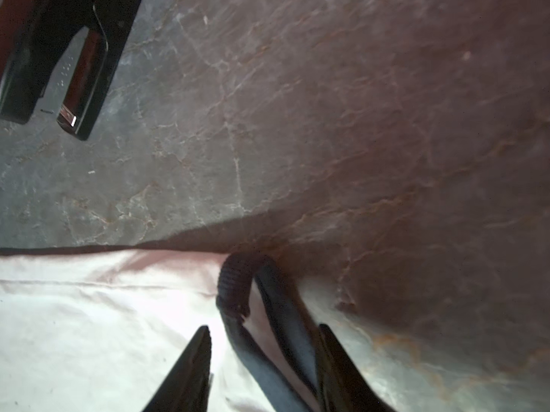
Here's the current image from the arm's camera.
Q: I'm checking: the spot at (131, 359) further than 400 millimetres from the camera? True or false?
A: False.
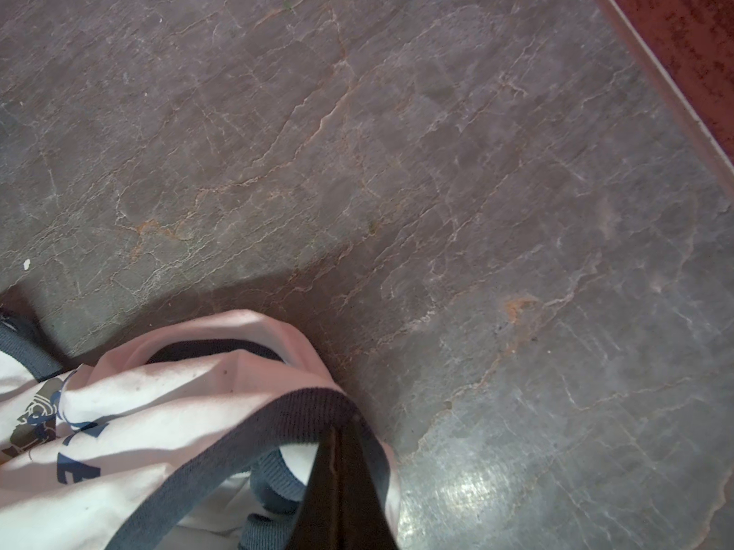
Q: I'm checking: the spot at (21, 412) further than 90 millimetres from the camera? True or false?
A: True.
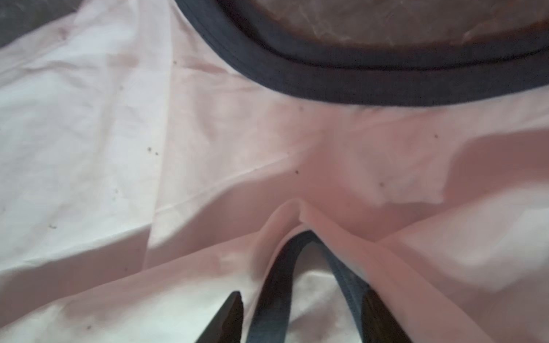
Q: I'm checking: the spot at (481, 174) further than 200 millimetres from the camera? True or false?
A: False.
